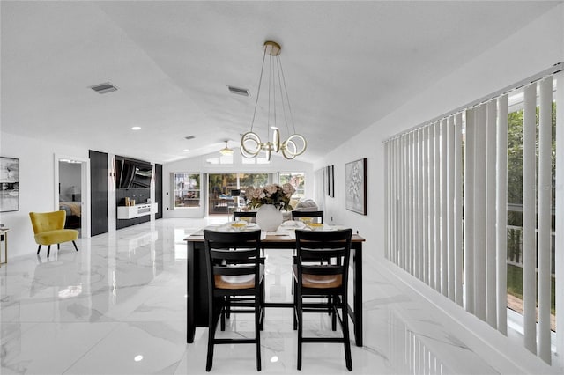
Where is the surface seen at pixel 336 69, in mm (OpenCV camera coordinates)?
(520, -1138, 2652)

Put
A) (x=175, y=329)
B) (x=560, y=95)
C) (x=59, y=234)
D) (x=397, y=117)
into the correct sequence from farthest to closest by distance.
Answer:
(x=59, y=234) > (x=397, y=117) > (x=175, y=329) > (x=560, y=95)

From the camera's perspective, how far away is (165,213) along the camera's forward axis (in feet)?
36.2

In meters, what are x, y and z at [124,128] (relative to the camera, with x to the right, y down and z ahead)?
(-3.27, -1.24, 5.75)

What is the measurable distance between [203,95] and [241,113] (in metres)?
1.01

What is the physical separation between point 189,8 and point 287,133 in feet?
14.3

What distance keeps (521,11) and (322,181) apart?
292 inches

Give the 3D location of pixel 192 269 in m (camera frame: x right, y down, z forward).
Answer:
(-0.75, 0.69, 2.33)

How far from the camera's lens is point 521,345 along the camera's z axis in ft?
5.66

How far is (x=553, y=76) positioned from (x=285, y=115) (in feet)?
12.3

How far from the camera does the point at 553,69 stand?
1.43 metres

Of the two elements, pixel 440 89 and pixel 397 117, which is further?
pixel 397 117

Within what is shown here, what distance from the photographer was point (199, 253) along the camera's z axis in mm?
2365

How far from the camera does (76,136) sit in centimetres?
571

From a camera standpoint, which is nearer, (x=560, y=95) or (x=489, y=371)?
(x=560, y=95)

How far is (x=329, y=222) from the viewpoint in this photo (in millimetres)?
8094

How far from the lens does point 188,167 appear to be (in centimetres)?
1109

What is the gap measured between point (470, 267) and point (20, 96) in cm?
548

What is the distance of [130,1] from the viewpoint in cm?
221

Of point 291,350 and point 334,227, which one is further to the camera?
point 334,227

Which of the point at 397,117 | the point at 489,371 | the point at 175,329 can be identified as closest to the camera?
the point at 489,371

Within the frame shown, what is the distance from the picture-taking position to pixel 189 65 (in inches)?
136

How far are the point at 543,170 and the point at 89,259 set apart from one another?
238 inches
